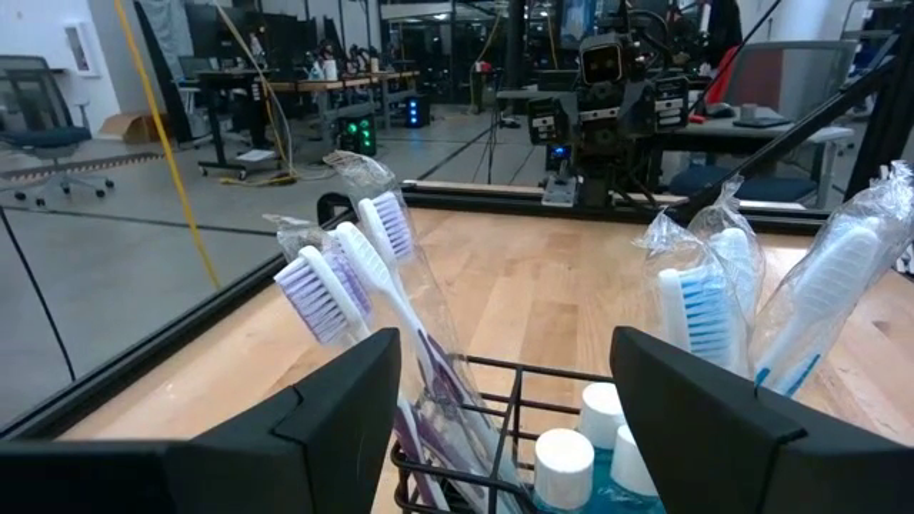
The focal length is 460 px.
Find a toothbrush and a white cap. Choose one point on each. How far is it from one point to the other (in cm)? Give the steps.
Toothbrush: at (830, 286), depth ≈ 15.2 cm
White cap: at (563, 471), depth ≈ 17.0 cm
Gap in the image plane ≈ 11.0 cm
Depth gap = 17.0 - 15.2 = 1.8 cm
Distance = √(gap in the image plane² + depth gap²) = √(11.0² + 1.8²) = 11.1 cm
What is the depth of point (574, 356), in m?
0.40
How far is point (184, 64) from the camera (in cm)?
484.1
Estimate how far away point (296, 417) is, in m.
0.06
